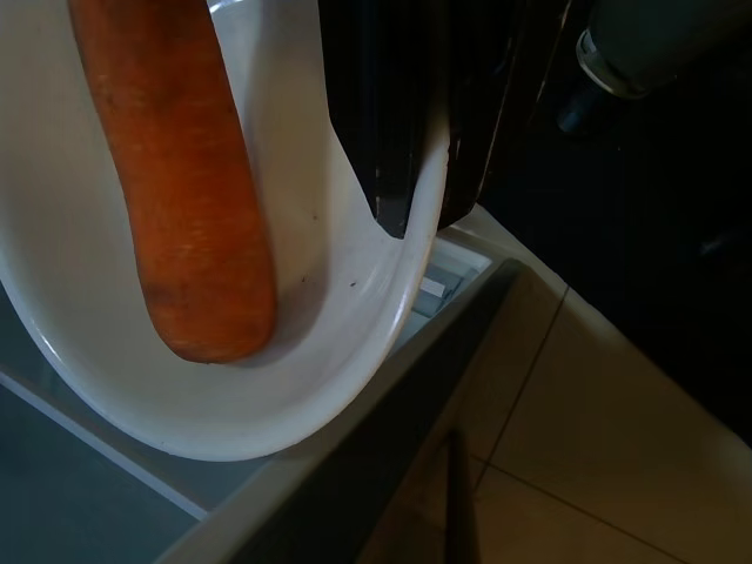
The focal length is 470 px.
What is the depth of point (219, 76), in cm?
11.6
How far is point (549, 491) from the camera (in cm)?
75.4
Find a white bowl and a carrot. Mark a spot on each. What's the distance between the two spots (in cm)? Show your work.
White bowl: pixel (348, 276), depth ≈ 12.2 cm
Carrot: pixel (149, 53), depth ≈ 10.5 cm
Gap in the image plane ≈ 6.8 cm
Depth gap = 12.2 − 10.5 = 1.7 cm
Distance = √(gap in the image plane² + depth gap²) = √(6.8² + 1.7²) = 7.0 cm
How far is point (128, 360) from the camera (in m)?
0.134
